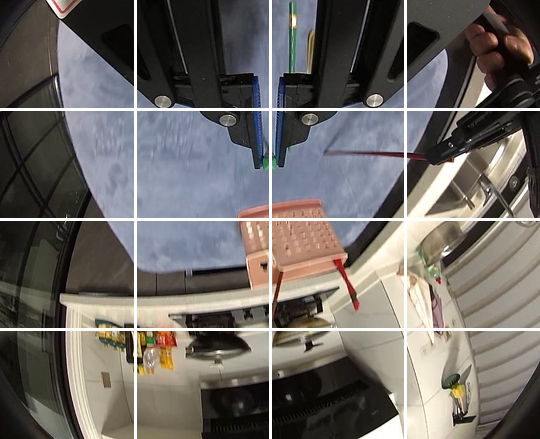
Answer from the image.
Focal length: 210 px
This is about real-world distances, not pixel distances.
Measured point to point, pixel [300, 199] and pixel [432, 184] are 0.374 meters apart.
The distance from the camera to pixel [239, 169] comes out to 0.348 meters.
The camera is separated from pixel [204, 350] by 0.699 meters.
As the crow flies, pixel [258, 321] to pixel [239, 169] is 1.007 meters.
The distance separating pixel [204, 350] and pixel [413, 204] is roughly 0.926 meters.
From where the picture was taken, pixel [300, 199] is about 0.445 meters away.
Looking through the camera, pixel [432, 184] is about 0.428 meters away.
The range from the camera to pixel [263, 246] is 0.377 meters.
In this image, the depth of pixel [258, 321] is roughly 1.074 meters.
